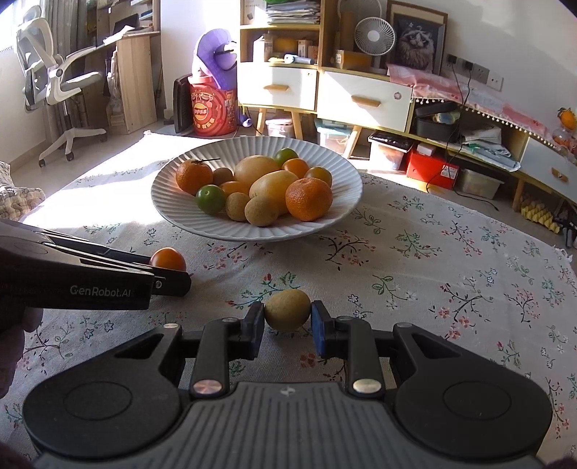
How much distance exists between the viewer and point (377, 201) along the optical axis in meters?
0.296

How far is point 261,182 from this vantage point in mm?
234

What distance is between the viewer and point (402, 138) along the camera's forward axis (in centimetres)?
102.1

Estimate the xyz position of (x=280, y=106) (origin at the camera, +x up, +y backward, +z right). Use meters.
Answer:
(0.561, -1.094, -0.034)

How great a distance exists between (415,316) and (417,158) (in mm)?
1009

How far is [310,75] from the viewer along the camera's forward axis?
37.62 inches

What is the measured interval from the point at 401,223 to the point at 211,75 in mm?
1243

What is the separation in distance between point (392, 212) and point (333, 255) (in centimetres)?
10.9

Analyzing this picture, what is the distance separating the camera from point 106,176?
32.9 cm

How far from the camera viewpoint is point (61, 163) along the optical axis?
1.207m

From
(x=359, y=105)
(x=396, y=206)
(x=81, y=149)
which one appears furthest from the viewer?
(x=81, y=149)

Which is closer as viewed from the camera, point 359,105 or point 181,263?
point 181,263

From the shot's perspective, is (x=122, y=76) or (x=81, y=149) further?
(x=81, y=149)

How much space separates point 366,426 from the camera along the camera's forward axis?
0.137ft

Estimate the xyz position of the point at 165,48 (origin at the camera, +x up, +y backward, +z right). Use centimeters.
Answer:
(123.2, -133.3, -80.0)

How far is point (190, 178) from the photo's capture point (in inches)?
9.41

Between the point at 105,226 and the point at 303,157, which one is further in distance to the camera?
the point at 303,157

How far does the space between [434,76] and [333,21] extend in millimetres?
469

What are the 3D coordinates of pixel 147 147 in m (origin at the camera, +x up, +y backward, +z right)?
(0.150, -0.398, -0.239)

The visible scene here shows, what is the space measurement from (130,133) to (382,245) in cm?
183.6

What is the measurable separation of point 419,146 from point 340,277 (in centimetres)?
101.9

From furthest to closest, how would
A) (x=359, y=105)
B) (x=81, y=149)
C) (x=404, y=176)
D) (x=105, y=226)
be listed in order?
(x=81, y=149)
(x=404, y=176)
(x=359, y=105)
(x=105, y=226)

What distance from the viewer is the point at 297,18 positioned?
32.02 inches
